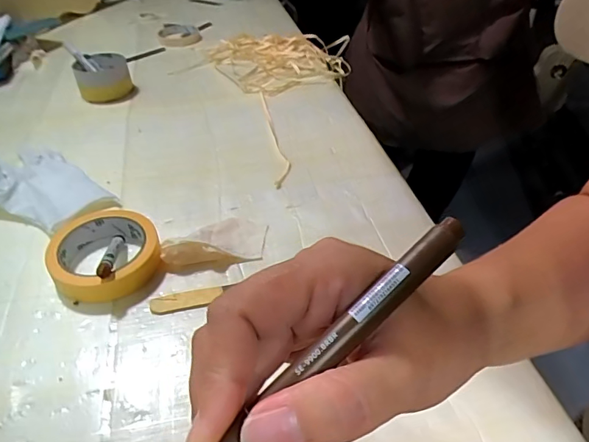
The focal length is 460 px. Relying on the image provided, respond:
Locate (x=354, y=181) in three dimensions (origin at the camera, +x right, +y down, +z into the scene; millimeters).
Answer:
(70, -46, 545)

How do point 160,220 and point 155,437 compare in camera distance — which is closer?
point 155,437

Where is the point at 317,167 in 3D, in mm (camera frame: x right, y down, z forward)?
(28, -66, 568)

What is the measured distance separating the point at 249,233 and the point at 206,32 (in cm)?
59.7

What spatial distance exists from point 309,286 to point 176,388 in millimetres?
249

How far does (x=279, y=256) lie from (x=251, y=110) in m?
0.304

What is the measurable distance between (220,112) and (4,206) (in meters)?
0.312

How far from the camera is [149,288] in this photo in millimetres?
433

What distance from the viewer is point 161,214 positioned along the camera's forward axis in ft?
1.669

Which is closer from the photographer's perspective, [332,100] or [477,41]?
[332,100]

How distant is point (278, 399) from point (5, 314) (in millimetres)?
381

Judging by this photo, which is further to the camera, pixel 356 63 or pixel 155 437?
pixel 356 63

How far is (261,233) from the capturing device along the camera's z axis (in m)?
0.483

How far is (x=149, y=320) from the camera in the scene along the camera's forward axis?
404mm

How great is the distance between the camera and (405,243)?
48.6 centimetres

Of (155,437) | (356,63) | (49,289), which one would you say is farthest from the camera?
(356,63)

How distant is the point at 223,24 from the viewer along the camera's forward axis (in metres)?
0.957

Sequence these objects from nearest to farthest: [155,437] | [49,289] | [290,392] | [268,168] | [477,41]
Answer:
[290,392] → [155,437] → [49,289] → [268,168] → [477,41]

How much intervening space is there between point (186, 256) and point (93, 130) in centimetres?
31.9

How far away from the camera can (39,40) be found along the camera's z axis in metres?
0.899

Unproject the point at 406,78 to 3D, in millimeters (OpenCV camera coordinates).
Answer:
(258, -328, 1064)

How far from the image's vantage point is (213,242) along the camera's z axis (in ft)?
1.504

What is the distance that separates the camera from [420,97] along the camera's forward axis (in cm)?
108.8
